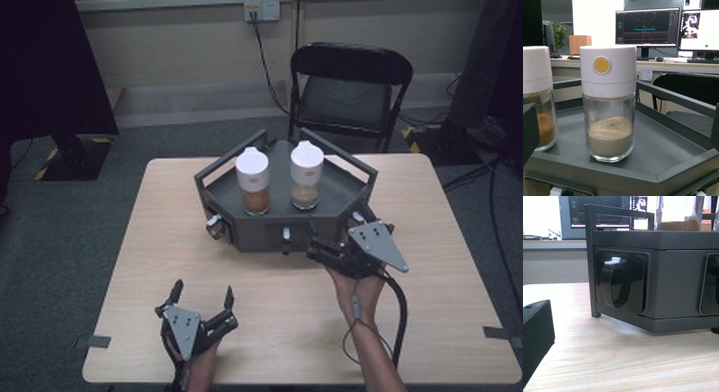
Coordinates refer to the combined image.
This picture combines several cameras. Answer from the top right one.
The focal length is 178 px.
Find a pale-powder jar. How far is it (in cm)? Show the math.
Location: (609, 102)
Edges: (583, 104), (635, 104)
Span in the image = 635 - 583 = 52 px
Actual span ≈ 6.0 cm
Depth = focal length * actual span / span in the image = 178 * 6.0 / 52 = 20.5 cm
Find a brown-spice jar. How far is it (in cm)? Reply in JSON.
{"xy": [526, 96], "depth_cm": 20.7}
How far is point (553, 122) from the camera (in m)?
0.249
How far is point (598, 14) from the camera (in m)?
3.810
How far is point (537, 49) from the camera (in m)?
0.202
